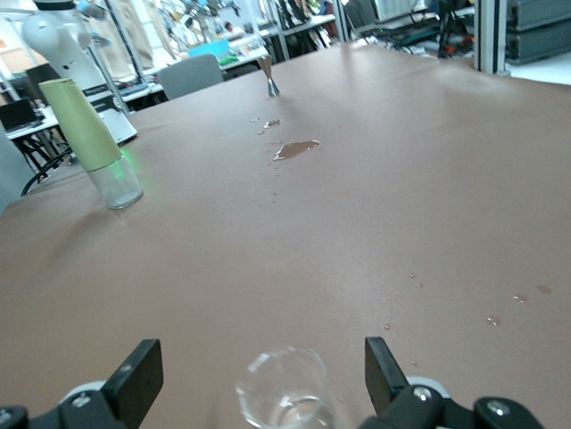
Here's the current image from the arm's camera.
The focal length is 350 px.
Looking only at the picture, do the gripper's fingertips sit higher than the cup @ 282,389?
yes
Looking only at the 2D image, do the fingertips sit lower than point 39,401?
no
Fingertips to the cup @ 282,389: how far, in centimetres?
10.9
